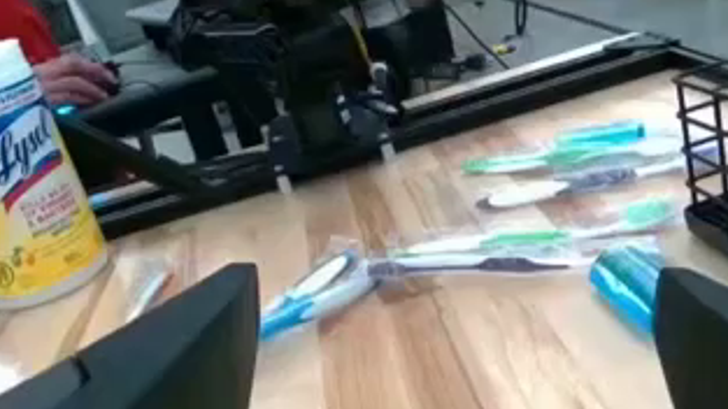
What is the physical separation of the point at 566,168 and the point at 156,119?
0.74m

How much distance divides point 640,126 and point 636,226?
16.7 centimetres

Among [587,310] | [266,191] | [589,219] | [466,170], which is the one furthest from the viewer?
[266,191]

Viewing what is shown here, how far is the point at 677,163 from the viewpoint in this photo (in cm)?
55.3

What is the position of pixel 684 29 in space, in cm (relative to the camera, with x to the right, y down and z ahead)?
(167.4, -91.6, 382.8)

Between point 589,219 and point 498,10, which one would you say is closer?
point 589,219

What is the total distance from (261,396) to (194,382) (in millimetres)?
370

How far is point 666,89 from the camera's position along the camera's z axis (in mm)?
711

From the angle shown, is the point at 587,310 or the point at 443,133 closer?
the point at 587,310

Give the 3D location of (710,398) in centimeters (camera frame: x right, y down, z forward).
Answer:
(4.2, 2.3, 9.0)

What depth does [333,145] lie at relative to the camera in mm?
759

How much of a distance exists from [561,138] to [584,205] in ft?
0.43

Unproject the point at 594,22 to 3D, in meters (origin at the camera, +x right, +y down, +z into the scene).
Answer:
(1.373, -1.089, 4.397)

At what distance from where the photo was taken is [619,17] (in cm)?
433.6

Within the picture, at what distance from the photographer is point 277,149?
2.521 ft

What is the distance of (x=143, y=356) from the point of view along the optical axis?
78mm

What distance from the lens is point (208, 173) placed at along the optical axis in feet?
2.56

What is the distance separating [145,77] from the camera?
118.8cm

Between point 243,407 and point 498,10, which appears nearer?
point 243,407

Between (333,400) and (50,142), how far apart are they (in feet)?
1.20

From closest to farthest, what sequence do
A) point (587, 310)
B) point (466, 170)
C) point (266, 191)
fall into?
point (587, 310)
point (466, 170)
point (266, 191)

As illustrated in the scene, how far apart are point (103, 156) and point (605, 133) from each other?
0.47 m

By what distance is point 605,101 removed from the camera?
2.398 feet
